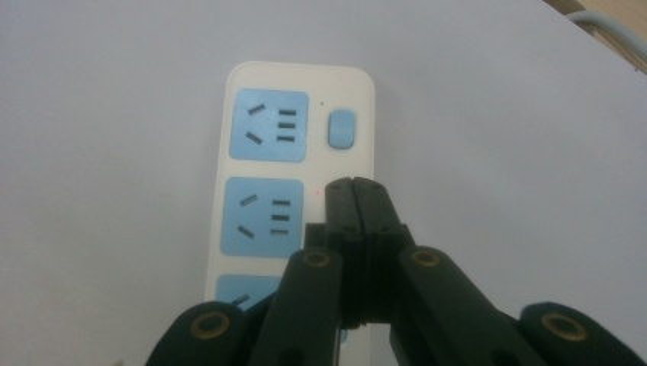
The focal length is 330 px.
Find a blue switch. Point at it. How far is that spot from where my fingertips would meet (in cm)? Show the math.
Where the fingertips would meet: at (348, 208), depth ≈ 11.2 cm
Blue switch: at (341, 128), depth ≈ 15.4 cm
Ahead = object depth − fingertip depth = 15.4 − 11.2 = 4.2 cm
Right of the fingertips ≈ 0.0 cm
Down from the fingertips ≈ -3.4 cm
Straight-line distance = √(ahead² + right² + down²) = √(4.2² + 0.0² + (-3.4)²) = 5.4 cm
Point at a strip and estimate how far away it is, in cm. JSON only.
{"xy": [295, 166], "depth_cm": 15.0}
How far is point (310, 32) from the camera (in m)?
0.194
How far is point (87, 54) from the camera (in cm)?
18.4
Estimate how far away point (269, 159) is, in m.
0.150
